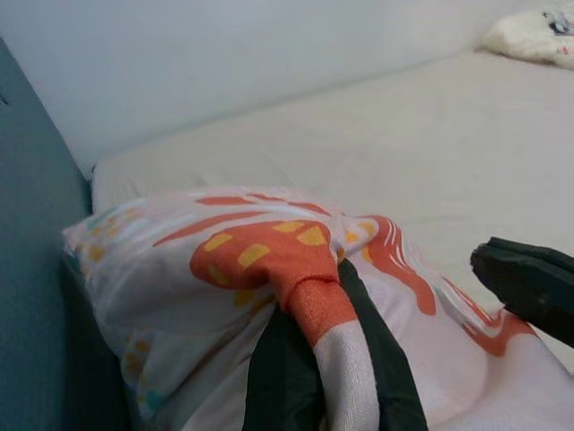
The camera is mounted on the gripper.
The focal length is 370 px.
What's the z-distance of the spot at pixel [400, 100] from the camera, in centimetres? 93 cm
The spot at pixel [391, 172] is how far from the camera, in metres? 0.71 m
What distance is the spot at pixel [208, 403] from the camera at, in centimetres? 11 cm
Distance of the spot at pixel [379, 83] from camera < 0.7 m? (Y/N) N
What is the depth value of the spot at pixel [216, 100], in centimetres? 90 cm
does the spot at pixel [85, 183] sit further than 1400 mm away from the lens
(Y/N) N
